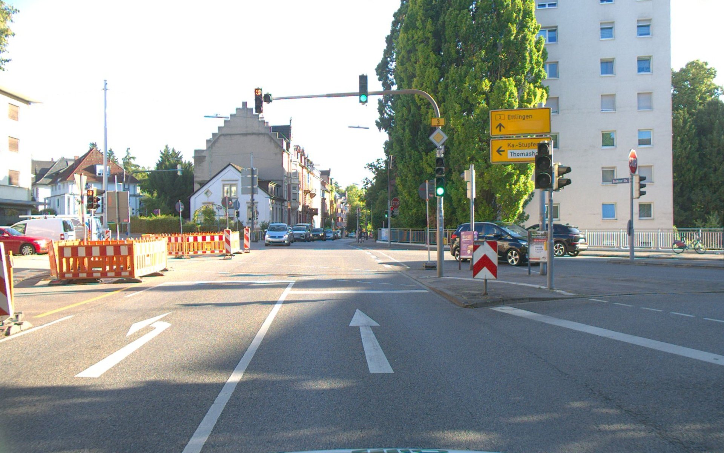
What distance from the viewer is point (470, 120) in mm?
42012

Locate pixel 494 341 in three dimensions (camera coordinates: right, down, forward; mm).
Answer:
(1741, 1548, 8355)

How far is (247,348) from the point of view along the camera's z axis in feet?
26.0

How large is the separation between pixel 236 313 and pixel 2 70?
7819 mm

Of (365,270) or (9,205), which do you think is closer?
(365,270)

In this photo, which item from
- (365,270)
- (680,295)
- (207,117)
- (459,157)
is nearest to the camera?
(680,295)

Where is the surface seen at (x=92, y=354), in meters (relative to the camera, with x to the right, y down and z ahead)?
(-3.38, 1.54, 7.47)

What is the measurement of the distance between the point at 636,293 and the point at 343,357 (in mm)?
9358

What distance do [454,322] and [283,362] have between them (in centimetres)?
366

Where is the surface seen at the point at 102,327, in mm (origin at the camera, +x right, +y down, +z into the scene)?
(-4169, 1569, 9541)

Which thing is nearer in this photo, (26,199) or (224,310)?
(224,310)

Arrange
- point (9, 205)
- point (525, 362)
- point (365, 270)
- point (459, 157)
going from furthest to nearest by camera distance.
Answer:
point (9, 205)
point (459, 157)
point (365, 270)
point (525, 362)

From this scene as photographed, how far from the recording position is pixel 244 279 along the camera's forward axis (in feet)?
57.8

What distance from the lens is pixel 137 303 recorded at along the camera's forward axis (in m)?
12.5

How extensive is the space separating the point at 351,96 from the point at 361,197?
56.4 metres

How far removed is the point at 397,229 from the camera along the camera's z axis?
54966mm

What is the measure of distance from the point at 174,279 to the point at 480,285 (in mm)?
9123

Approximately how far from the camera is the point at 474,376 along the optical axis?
21.6 ft

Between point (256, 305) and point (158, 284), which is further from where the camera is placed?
point (158, 284)

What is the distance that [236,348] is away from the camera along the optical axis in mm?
7875

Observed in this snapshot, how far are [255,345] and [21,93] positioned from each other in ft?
179

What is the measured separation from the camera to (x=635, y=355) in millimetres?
7587

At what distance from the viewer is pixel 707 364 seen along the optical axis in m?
7.07
